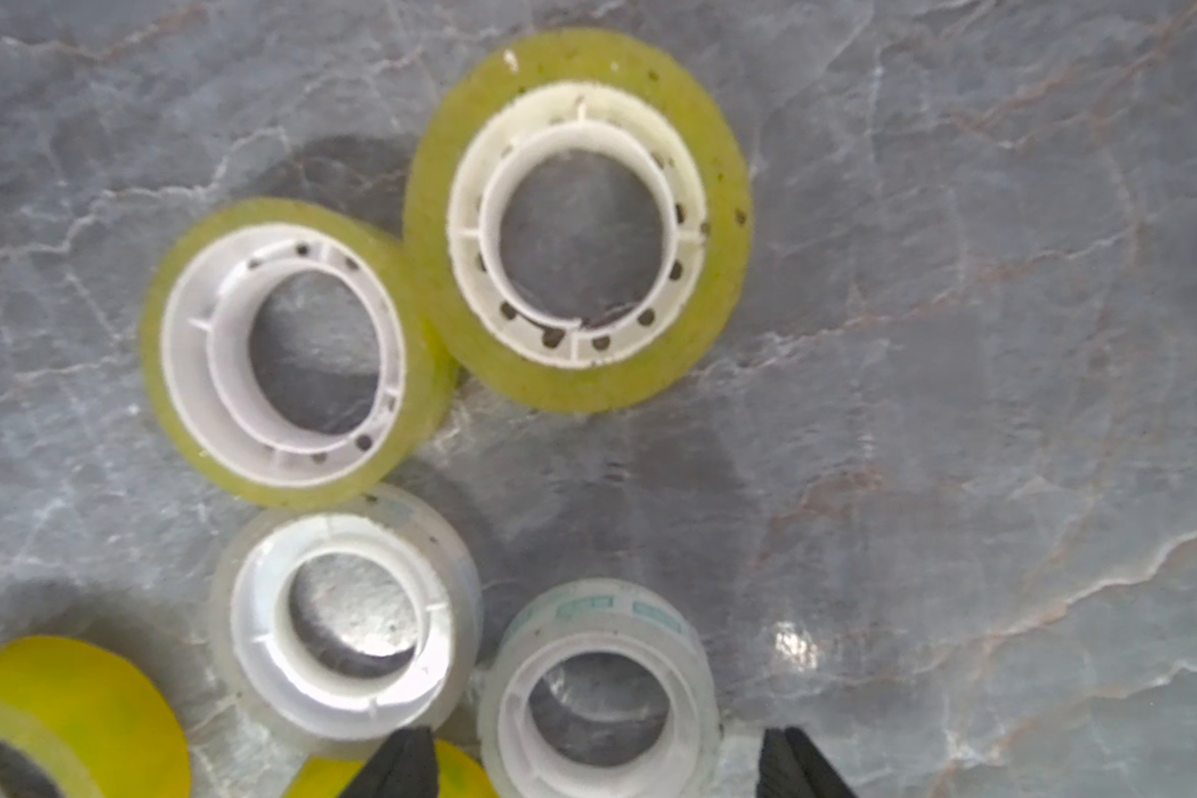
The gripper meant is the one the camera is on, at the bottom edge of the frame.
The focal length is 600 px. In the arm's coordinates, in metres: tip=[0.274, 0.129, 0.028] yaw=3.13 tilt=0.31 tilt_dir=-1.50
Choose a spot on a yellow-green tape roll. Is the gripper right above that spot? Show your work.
Yellow-green tape roll: at (572, 91)
Going straight down, the gripper lands at: (595, 692)
Gap right in the picture: about -0.003 m
Gap up in the picture: about 0.095 m
Picture right, in the arm's axes = (cos(yaw), sin(yaw)) = (cos(3.13), sin(3.13)) = (-1.000, 0.012)
Picture up, in the arm's axes = (-sin(yaw), cos(yaw)) = (-0.012, -1.000)
Move = gap right * picture right + gap up * picture up = -0.003 * (-1.000, 0.012) + 0.095 * (-0.012, -1.000) = (0.002, -0.095) m
New position = tip + move = (0.274, 0.129) + (0.002, -0.095) = (0.276, 0.034) m
Length of the move = sqrt(0.002^2 + (-0.095)^2) = 0.095 m
Lined up (within 0.02 m)? 0.095 >= 0.02, so no
